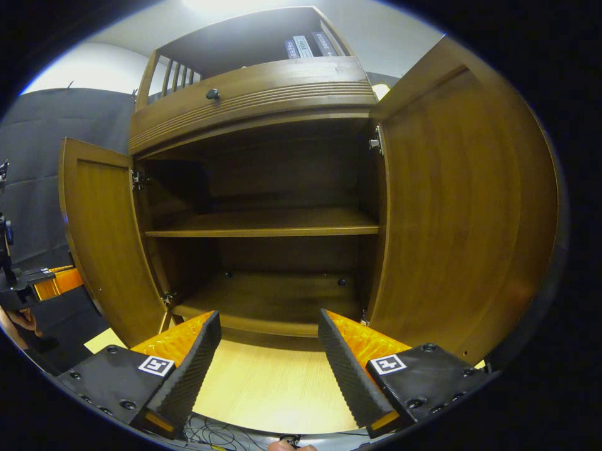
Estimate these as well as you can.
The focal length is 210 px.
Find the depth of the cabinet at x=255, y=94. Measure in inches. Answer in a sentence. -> Measured from the camera, the cabinet at x=255, y=94 is 11.1 in away.
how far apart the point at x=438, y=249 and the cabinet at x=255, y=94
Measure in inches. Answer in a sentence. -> The distance of the point at x=438, y=249 from the cabinet at x=255, y=94 is about 14.9 in.
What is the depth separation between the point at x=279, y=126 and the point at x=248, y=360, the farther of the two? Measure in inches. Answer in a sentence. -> Depth-wise, the point at x=248, y=360 exceeds the point at x=279, y=126 by 3.0 in.
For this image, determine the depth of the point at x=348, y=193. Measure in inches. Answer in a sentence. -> Relative to the camera, the point at x=348, y=193 sits at a depth of 24.3 in.
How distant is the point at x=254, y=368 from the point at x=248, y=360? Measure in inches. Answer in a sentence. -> Between the point at x=248, y=360 and the point at x=254, y=368, the distance is 1.4 in.
